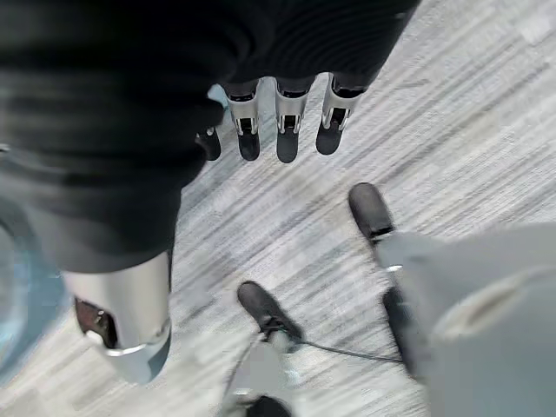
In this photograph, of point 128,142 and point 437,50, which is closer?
point 128,142

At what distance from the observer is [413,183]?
0.531 metres

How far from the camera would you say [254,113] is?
5.88 inches

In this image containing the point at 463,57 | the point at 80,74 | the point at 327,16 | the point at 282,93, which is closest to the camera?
the point at 80,74

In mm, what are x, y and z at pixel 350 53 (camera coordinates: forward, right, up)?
(82, 26, 50)

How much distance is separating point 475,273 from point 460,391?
0.057 m

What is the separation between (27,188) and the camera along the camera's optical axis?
0.183ft

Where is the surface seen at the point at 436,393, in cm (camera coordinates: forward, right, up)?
(11.9, 7.5, -7.5)

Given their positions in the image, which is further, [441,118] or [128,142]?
[441,118]

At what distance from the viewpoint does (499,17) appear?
1.581ft

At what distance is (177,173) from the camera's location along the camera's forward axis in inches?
2.68

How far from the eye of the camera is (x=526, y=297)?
11.0 centimetres

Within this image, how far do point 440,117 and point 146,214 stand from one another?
604mm

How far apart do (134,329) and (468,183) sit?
608 millimetres

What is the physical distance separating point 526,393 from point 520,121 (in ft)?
1.940

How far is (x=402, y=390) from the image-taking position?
1.870ft

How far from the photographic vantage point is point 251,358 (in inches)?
16.60

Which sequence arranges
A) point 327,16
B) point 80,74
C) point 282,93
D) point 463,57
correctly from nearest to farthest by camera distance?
point 80,74
point 327,16
point 282,93
point 463,57

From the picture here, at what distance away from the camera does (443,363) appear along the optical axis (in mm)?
122

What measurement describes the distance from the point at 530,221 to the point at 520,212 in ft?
0.074

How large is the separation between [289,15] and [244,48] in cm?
1.3

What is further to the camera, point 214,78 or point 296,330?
point 296,330

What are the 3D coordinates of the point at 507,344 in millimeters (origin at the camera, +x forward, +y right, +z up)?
(105, 94, -47)
